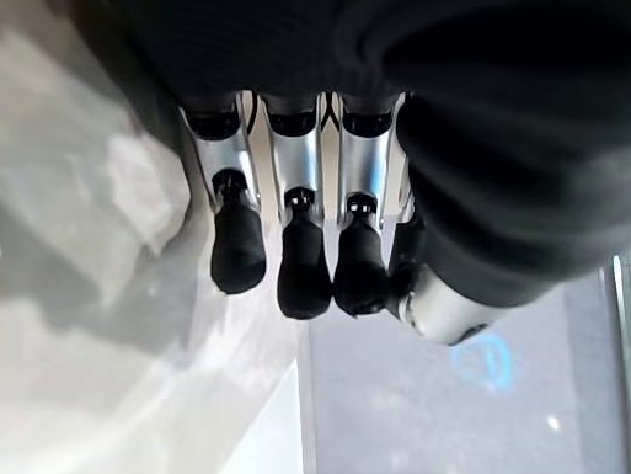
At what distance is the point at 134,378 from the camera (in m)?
0.096

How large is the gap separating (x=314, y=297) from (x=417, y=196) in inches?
1.95

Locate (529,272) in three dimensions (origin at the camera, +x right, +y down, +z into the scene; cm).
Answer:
(3.9, 0.7, 6.8)

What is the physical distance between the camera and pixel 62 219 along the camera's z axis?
0.070 metres

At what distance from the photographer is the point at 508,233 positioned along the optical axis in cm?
6.6

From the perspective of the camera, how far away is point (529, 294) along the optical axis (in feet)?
0.252

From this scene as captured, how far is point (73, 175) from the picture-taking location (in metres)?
0.071

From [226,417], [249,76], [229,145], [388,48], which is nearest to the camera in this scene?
[388,48]

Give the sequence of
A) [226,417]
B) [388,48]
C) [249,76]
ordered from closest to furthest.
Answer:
[388,48] → [249,76] → [226,417]

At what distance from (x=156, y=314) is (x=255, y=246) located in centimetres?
3.2

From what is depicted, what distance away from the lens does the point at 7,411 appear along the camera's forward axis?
0.064 m

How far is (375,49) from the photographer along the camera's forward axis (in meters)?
0.061

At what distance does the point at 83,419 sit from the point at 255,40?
0.081 meters

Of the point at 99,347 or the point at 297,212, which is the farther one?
the point at 297,212

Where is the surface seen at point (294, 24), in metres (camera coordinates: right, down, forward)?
(-0.003, -0.034, 0.063)

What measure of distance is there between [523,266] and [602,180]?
21 millimetres

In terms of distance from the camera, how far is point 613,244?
61 mm

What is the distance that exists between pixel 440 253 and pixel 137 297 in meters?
0.073

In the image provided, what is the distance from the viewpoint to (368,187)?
5.15 inches

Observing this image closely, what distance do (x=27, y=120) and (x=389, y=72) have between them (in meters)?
0.056

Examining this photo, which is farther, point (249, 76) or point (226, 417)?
point (226, 417)

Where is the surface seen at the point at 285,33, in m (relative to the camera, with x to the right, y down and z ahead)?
(-0.005, -0.034, 0.065)

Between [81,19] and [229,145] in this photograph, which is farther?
[229,145]
